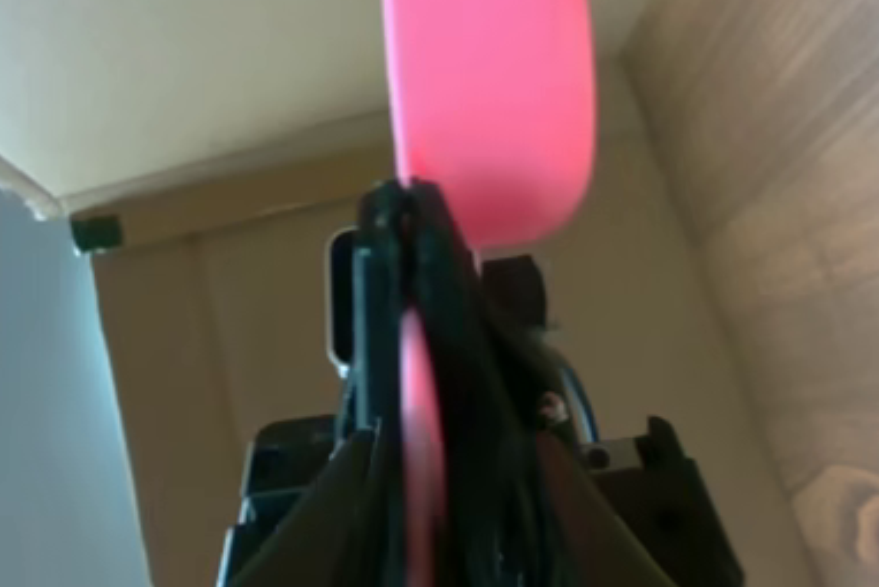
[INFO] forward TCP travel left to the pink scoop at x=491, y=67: 49 mm
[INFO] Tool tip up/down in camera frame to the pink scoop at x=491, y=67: up
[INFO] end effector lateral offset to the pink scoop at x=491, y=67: right 6 mm
